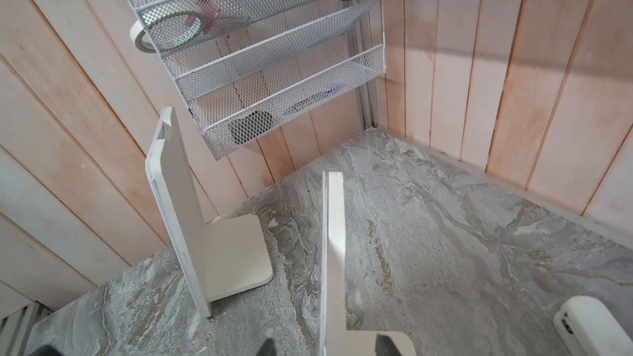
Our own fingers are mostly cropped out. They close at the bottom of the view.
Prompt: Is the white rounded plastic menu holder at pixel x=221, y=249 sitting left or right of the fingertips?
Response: left

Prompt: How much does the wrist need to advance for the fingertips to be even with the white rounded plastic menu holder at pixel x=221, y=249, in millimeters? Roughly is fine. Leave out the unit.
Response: 274

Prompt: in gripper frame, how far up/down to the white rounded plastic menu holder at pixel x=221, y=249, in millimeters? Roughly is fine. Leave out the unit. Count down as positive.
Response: 159

